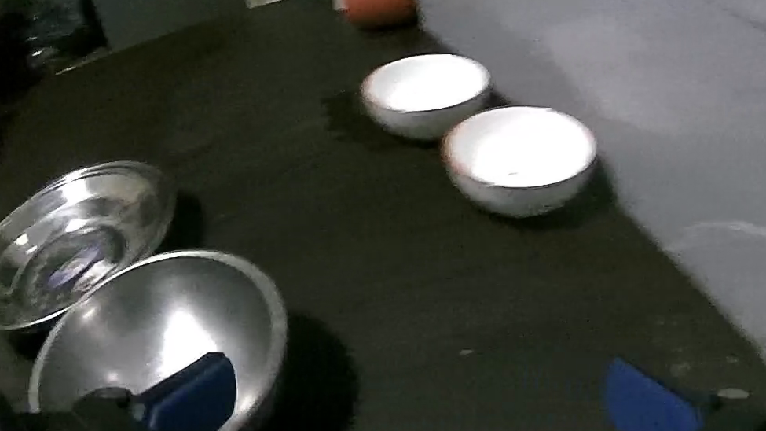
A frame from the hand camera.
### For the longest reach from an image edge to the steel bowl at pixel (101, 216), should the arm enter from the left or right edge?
right

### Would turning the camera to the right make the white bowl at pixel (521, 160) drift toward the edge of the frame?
no

